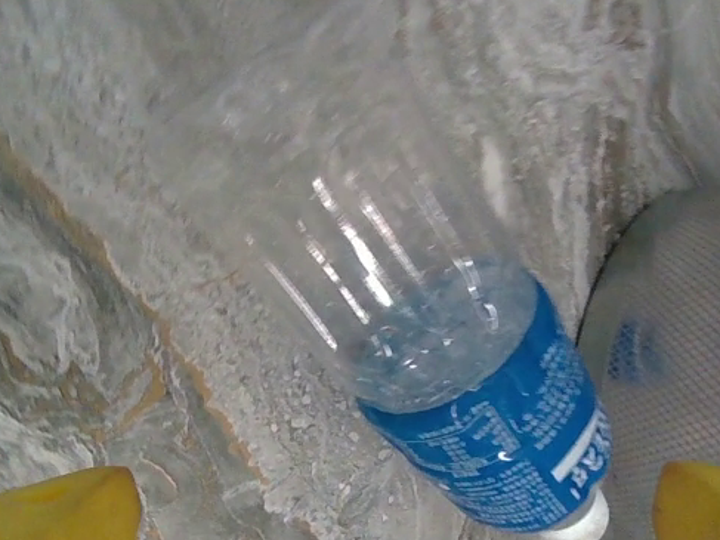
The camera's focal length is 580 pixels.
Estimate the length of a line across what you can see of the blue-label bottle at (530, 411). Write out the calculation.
Actual size ≈ 5.8 cm
Endpoints: (436, 484), (585, 370)
Size in pixels = √((585 - 436)² + (484 - 370)²) = 188 px
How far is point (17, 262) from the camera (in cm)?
13.7
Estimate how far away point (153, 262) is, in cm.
15.6
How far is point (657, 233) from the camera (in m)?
0.27
